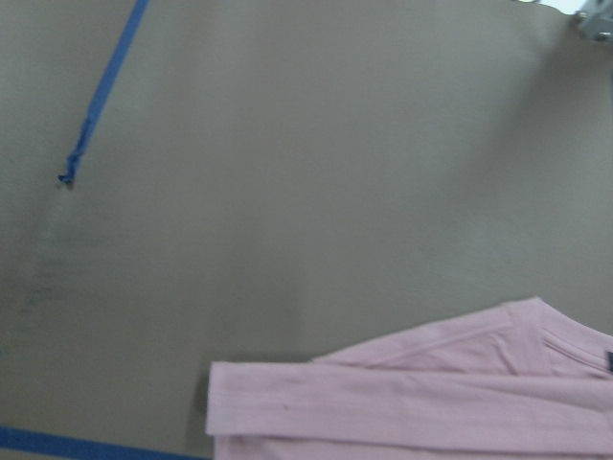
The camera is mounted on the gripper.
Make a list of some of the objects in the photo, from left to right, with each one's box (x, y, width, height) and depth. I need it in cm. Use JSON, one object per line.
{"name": "blue tape", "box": [58, 0, 90, 183], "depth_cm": 31.2}
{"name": "pink shirt", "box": [207, 298, 406, 162], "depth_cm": 26.9}

